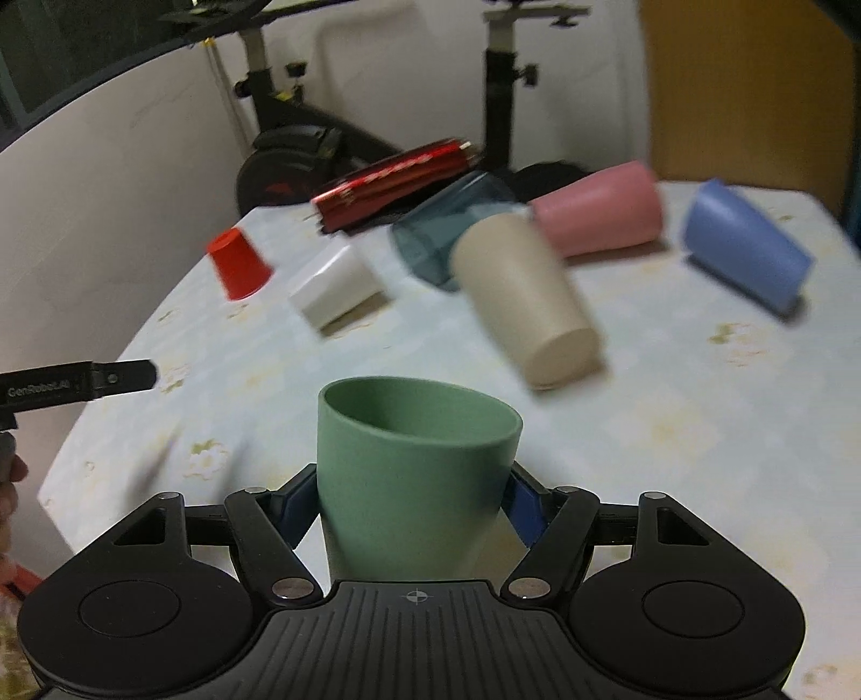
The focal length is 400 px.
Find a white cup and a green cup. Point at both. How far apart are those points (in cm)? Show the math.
White cup: pixel (336, 280), depth: about 29.4 cm
Green cup: pixel (414, 457), depth: about 9.1 cm
Offset across the image: about 11.0 cm
Depth offset = 29.4 - 9.1 = 20.3 cm
Straight-line distance = sqrt(offset across the image^2 + depth offset^2) = sqrt(11.0^2 + 20.3^2) = 23.1 cm
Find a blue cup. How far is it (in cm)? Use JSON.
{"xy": [731, 237], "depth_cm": 21.0}
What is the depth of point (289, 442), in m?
0.259
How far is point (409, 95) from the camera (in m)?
0.890
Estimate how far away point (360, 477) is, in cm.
9.6
